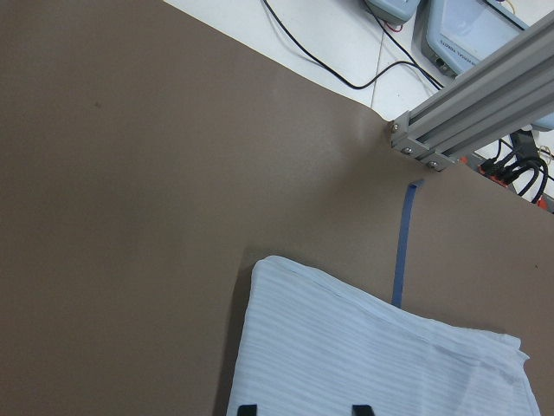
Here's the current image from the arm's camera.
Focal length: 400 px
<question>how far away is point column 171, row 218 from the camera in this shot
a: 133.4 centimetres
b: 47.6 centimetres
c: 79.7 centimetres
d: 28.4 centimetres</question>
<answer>d</answer>
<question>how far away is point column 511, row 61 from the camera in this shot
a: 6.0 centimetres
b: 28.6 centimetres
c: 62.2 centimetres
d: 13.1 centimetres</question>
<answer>b</answer>
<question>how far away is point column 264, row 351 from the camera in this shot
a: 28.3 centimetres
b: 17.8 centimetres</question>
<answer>a</answer>
